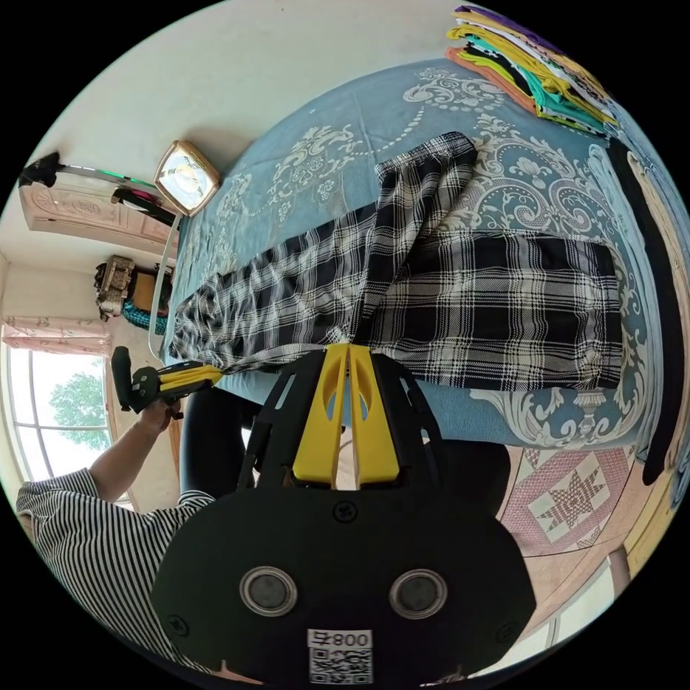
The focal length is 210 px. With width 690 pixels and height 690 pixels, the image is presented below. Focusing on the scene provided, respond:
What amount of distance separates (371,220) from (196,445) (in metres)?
0.725

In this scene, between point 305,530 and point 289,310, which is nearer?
point 305,530

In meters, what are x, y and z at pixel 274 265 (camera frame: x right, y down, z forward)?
(-0.164, -0.186, 0.449)

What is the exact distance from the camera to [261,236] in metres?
0.525

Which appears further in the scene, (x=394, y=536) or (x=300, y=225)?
(x=300, y=225)

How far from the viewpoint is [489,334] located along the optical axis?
0.218m

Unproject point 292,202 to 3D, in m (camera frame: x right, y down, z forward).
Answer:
(-0.139, -0.379, 0.466)

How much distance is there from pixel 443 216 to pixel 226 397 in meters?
0.773

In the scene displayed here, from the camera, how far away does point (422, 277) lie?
0.273 meters

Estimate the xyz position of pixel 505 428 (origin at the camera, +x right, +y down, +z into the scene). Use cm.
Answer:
(19.7, 10.0, 19.5)

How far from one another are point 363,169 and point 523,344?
0.443m

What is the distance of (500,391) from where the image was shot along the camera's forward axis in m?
0.204

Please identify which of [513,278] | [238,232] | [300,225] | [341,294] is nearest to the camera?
[513,278]

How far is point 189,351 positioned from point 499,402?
950 mm

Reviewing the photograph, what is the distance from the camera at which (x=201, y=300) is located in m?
0.658

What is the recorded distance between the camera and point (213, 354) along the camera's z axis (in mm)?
572

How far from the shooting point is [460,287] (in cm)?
24.5

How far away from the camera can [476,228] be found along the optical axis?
23.5cm

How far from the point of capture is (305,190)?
0.444 meters

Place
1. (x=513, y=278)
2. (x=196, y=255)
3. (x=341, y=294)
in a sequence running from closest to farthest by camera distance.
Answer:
(x=513, y=278), (x=341, y=294), (x=196, y=255)

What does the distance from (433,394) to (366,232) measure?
0.929 ft

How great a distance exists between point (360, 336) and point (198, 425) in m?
0.595

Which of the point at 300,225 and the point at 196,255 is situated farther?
the point at 196,255
